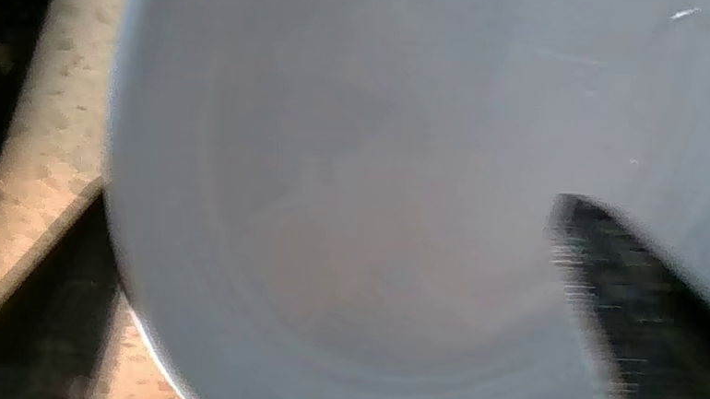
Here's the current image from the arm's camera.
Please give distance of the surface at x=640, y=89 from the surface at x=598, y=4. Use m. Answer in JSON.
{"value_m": 0.030}
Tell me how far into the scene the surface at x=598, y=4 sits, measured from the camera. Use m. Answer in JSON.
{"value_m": 0.170}
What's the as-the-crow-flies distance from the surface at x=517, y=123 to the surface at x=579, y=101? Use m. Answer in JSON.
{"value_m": 0.023}
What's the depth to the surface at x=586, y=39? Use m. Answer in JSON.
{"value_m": 0.173}
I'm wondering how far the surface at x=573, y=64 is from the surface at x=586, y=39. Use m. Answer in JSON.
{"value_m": 0.008}
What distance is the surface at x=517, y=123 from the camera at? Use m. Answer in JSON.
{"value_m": 0.167}
